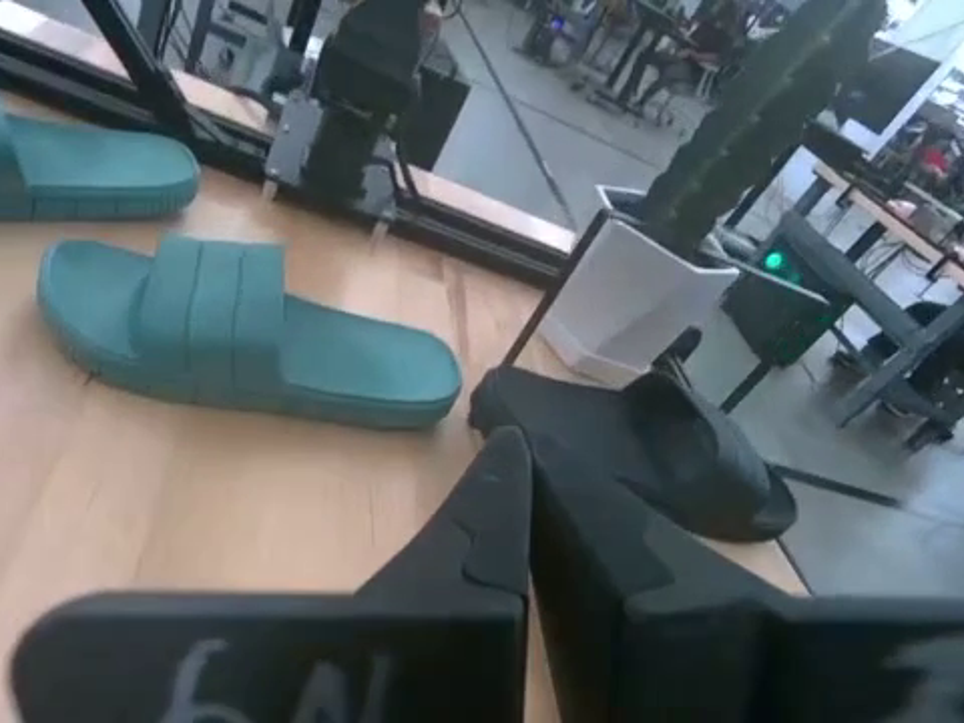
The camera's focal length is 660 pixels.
Q: Before I pick it up, is the teal slide near (183, 324) wider than 5 cm?
Options: No | Yes
A: Yes
